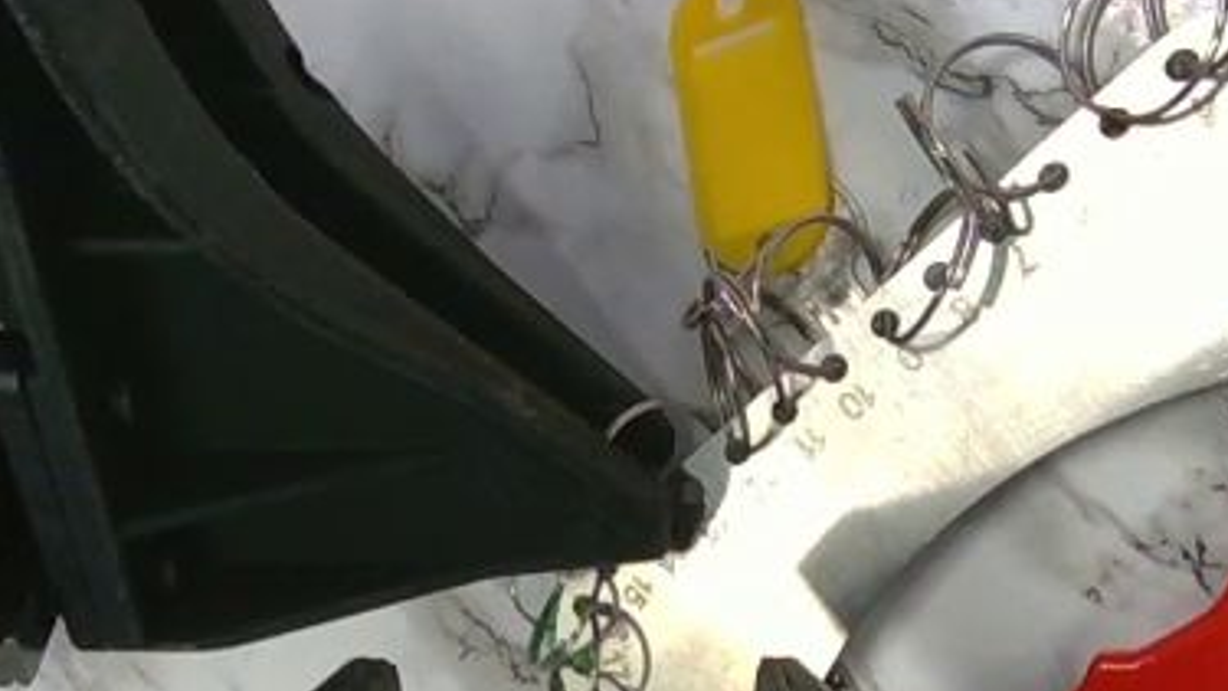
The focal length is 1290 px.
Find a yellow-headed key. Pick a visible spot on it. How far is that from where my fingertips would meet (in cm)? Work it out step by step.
Where the fingertips would meet: at (571, 685), depth ≈ 14.9 cm
Yellow-headed key: at (741, 50), depth ≈ 19.8 cm
Forward = object depth − fingertip depth = 19.8 − 14.9 = 4.9 cm
Right of the fingertips ≈ 2.4 cm
Down from the fingertips ≈ -9.1 cm
Straight-line distance = √(forward² + right² + down²) = √(4.9² + 2.4² + (-9.1)²) = 10.6 cm
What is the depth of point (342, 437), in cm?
17.2
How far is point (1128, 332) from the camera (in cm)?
17.2
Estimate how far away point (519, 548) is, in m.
0.191
